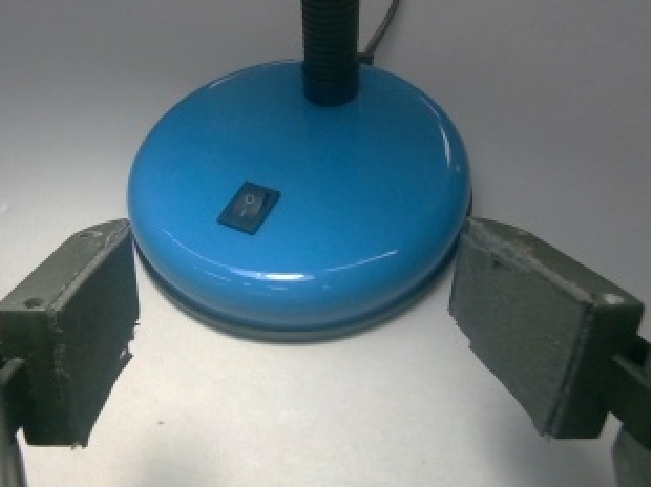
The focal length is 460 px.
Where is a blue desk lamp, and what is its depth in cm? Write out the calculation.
Location: (301, 173)
Edge pixels: (175, 301), (424, 96)
Size in pixels = sqrt((424 - 175)^2 + (301 - 96)^2) = 323 px
Physical size ≈ 13.3 cm
Depth = focal length * physical size / size in pixels = 460 * 13.3 / 323 = 18.9 cm
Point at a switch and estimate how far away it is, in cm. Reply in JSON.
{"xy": [250, 204], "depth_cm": 16.5}
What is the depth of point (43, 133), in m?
0.247
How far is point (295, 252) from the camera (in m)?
0.154
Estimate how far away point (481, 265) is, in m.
0.092
